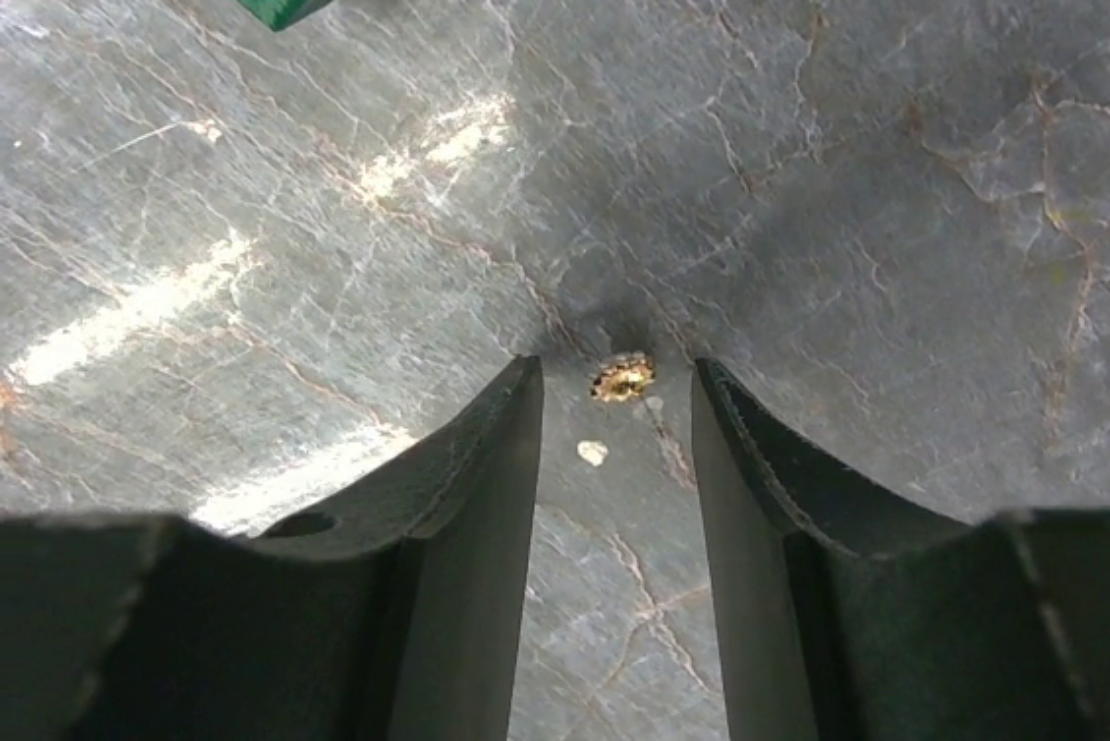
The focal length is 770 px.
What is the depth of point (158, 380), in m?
0.163
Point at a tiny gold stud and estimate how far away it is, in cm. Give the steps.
Location: (623, 374)
Opposite edges: (592, 384), (654, 370)
Size in pixels = sqrt((654 - 592)^2 + (384 - 370)^2) = 64 px
Actual size ≈ 1.3 cm
Distance = focal length * actual size / size in pixels = 770 * 1.3 / 64 = 15.6 cm
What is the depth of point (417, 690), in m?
0.065
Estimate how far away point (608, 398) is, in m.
0.157
